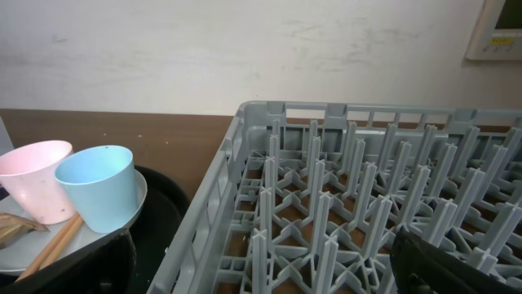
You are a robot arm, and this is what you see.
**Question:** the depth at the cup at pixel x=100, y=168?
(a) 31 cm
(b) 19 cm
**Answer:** a

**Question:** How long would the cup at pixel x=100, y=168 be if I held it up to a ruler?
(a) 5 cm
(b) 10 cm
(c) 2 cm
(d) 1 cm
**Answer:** b

